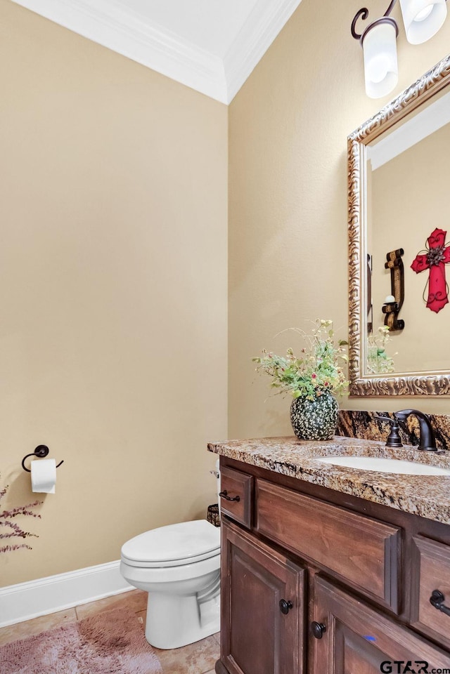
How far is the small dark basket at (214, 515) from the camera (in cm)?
212.7
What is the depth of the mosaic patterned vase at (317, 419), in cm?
139.4
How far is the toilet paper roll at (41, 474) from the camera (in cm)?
179.0
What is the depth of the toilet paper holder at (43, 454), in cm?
188.0
